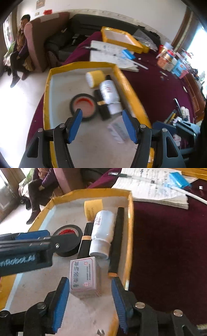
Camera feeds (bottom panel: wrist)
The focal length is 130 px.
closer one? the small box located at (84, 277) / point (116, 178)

small box located at (84, 277)

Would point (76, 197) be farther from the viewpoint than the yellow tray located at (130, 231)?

Yep.

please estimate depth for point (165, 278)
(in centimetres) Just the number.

16.7

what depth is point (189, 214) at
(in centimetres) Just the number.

21.7

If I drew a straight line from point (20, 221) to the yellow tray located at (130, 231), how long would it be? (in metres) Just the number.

2.280

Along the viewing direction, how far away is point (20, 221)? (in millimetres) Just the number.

1859

